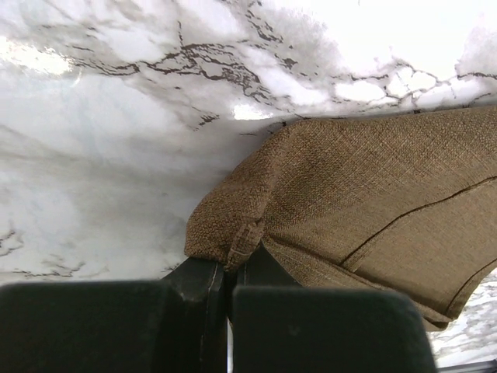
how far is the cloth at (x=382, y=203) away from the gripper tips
About 8.0 centimetres straight-line.

